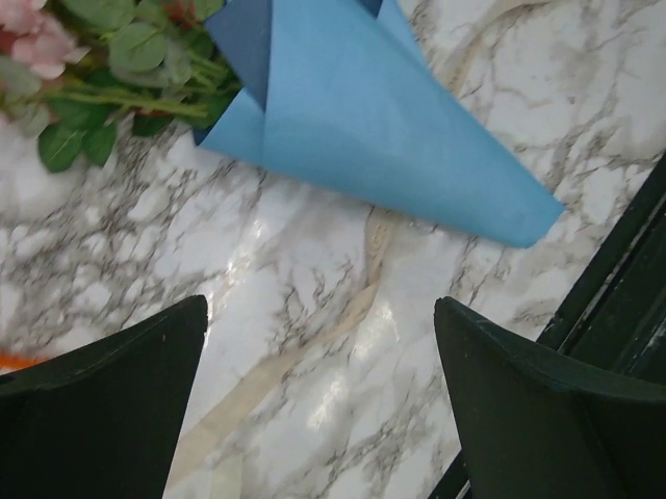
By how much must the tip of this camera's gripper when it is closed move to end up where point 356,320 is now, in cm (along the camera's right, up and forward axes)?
(2.5, -4.2, 22.4)

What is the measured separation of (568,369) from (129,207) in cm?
35.4

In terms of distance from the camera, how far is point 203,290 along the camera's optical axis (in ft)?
1.174

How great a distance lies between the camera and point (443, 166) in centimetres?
31.8

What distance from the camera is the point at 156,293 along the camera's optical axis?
354mm

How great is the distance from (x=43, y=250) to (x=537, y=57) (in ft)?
1.557

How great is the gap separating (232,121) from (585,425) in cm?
28.3

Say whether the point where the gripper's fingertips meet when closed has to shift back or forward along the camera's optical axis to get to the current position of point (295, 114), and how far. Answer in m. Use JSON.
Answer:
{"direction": "forward", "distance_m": 0.127}

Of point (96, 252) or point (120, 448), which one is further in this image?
point (96, 252)

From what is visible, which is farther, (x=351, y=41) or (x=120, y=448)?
(x=351, y=41)

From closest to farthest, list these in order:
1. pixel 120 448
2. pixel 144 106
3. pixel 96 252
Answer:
1. pixel 120 448
2. pixel 144 106
3. pixel 96 252

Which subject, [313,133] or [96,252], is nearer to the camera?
[313,133]

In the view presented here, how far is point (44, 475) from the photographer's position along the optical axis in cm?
6.9

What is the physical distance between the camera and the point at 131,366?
0.096 m

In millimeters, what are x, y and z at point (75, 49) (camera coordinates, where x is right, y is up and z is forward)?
(-186, 147, 288)

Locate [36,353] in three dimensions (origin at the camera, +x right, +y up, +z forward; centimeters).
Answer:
(-25.7, -8.6, 34.6)

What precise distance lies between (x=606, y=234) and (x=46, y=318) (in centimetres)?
52.0

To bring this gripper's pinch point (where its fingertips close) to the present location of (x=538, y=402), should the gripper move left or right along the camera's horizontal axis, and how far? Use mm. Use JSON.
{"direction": "right", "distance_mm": 44}

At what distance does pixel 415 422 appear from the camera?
1.261 feet

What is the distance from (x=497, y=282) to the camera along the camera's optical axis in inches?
15.15

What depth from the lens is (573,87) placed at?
382 mm

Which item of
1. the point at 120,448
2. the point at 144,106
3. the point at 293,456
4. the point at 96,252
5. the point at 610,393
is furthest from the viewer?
the point at 293,456

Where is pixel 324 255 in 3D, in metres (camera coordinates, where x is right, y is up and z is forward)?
(-0.010, -0.001, 0.367)

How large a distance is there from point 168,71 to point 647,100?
0.437 metres

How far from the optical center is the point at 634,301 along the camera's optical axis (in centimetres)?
40.0

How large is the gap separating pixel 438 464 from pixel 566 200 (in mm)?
282

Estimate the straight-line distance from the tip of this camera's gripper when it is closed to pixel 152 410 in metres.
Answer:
0.064
